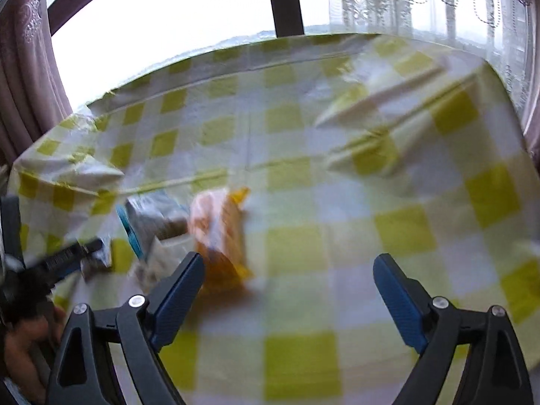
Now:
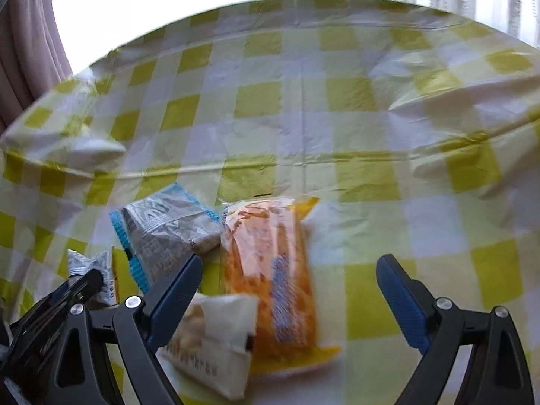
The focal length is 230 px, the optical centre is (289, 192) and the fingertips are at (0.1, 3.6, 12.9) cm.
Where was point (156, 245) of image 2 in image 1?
[147, 222]
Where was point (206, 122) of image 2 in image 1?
[183, 150]
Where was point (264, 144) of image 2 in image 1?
[221, 162]
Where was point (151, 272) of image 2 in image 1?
[142, 239]
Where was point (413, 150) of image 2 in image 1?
[327, 152]
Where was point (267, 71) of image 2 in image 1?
[225, 108]
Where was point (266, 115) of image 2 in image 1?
[224, 142]
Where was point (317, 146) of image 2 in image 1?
[258, 159]
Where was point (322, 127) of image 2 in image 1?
[262, 145]
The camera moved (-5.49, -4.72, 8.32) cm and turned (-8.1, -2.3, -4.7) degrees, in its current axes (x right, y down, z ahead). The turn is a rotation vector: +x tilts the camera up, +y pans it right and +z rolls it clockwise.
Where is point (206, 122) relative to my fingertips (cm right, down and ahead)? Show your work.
In image 1: (183, 150)
Lens distortion: too large to triangulate
Depth ≈ 25.8 cm
Right of the camera ≈ -10.1 cm
Down from the camera ≈ -8.6 cm
From the fingertips = (right, down, depth) - fingertips = (-10.1, -8.6, 25.8) - (0.1, 3.6, 12.9) = (-10.2, -12.2, 12.9) cm
If I closed now, would that point be between the fingertips? no
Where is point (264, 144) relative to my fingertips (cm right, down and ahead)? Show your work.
In image 1: (221, 162)
Lens distortion: too large to triangulate
Depth ≈ 23.1 cm
Right of the camera = (x - centre x) · depth / focal length = (264 - 289) · 23.1 / 230 = -2.5 cm
Down from the camera = (y - centre y) · depth / focal length = (144 - 192) · 23.1 / 230 = -4.8 cm
From the fingertips = (right, down, depth) - fingertips = (-2.5, -4.8, 23.1) - (0.1, 3.6, 12.9) = (-2.6, -8.4, 10.2) cm
If I closed now, would that point be between the fingertips? no
